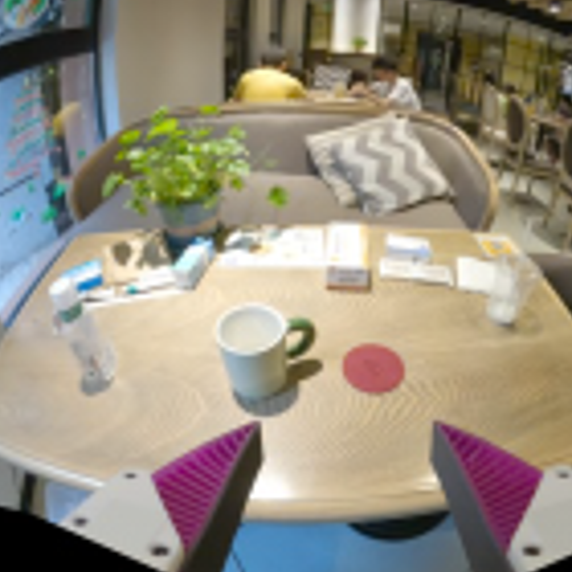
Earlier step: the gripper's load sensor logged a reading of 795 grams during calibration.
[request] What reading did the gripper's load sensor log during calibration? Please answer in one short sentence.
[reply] The load sensor logged a reading of 795 grams.
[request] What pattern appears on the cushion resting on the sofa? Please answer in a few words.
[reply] Grey and white zigzag chevrons
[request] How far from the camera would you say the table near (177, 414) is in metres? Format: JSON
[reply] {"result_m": 0.440}
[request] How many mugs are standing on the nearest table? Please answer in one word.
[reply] One
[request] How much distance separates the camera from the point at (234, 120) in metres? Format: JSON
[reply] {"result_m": 1.571}
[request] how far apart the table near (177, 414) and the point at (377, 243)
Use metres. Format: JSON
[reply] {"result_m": 0.543}
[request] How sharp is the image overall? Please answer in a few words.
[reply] Low resolution and blurry
